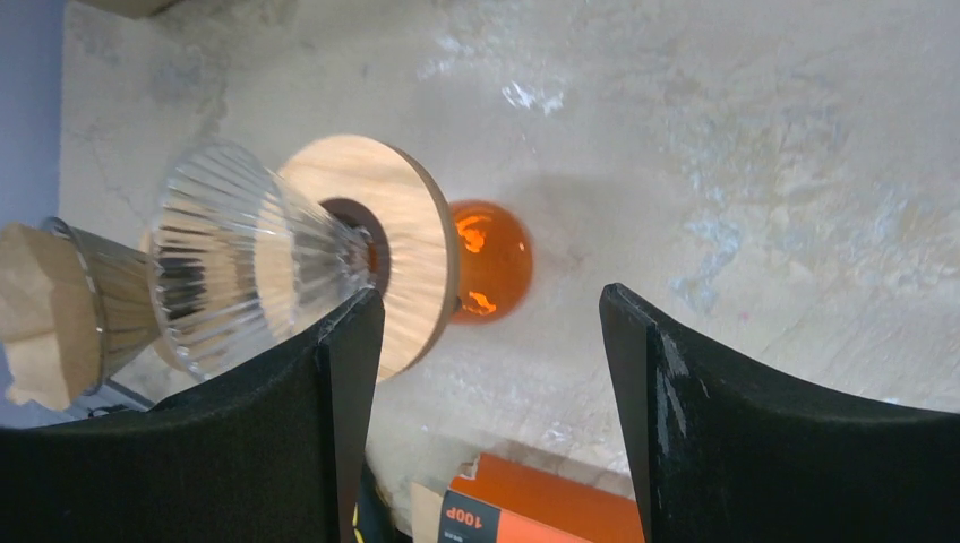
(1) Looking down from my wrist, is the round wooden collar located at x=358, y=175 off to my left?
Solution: Yep
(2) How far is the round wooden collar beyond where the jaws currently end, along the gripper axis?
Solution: 4.2in
